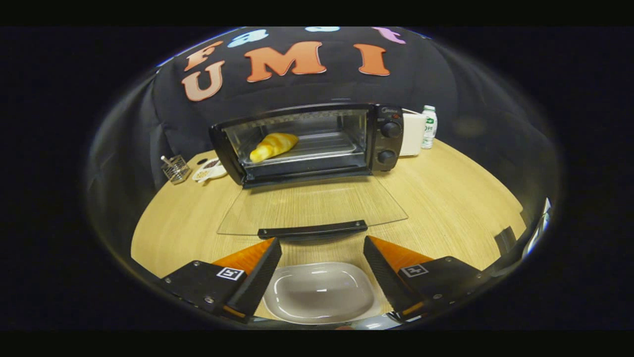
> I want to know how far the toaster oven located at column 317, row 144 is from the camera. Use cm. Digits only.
37.6
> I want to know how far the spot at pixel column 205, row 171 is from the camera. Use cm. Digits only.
48.2
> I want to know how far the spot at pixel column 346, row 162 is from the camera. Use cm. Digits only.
32.2
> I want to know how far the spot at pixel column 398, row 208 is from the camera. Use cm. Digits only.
26.1
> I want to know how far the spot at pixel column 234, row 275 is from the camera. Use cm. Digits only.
7.1
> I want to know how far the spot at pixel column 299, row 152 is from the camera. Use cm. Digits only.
34.1
